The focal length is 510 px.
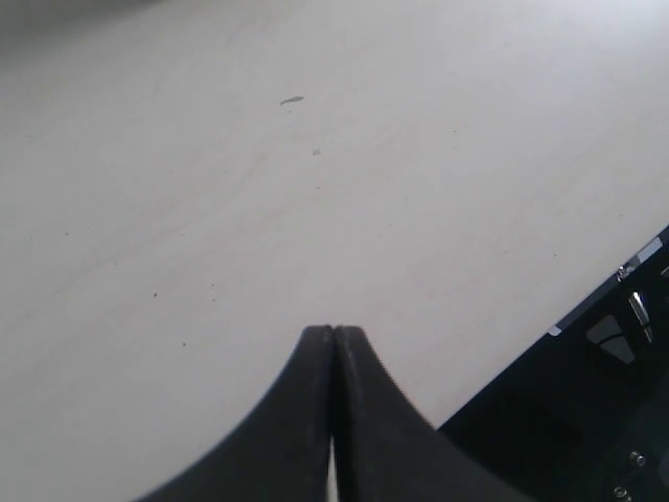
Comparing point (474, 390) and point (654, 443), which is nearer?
point (474, 390)

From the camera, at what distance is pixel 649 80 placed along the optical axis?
1.215 feet

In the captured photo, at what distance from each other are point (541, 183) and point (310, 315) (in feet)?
0.580

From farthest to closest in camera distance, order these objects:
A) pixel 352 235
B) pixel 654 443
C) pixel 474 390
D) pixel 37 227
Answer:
pixel 654 443
pixel 474 390
pixel 352 235
pixel 37 227

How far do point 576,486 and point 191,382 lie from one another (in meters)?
0.261

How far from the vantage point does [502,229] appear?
1.086 ft

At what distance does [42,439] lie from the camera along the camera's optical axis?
0.250m

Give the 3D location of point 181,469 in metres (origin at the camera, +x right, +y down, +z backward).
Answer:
(-0.078, 0.125, -0.269)

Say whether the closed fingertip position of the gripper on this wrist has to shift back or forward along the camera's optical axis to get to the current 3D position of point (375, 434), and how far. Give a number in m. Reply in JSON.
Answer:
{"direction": "back", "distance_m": 0.046}

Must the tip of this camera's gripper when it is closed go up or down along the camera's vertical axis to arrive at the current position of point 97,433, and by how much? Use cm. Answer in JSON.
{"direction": "down", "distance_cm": 7.0}

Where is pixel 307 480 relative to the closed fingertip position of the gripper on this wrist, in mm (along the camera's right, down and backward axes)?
(-5, -2, 58)

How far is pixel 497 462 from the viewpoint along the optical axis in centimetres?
32.8

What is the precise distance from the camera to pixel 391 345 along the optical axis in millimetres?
306

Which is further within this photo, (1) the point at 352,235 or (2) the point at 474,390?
(2) the point at 474,390

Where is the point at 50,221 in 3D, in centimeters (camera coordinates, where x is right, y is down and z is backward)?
(-13.7, -0.3, -25.3)

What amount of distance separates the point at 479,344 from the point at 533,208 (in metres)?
0.096

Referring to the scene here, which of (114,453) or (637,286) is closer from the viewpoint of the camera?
(114,453)

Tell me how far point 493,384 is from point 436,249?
0.094 m

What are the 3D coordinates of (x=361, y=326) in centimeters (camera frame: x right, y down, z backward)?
(1.7, 5.8, -30.0)

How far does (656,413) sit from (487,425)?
135mm

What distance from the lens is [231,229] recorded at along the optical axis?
10.98 inches

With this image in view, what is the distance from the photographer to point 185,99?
27.3cm

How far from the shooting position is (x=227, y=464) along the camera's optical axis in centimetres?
6.5

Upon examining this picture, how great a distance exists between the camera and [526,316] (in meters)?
0.335

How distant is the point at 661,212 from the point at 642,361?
107 millimetres

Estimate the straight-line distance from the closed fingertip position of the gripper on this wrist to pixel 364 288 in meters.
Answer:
0.183

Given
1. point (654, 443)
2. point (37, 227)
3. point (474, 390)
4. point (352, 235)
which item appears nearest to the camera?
point (37, 227)
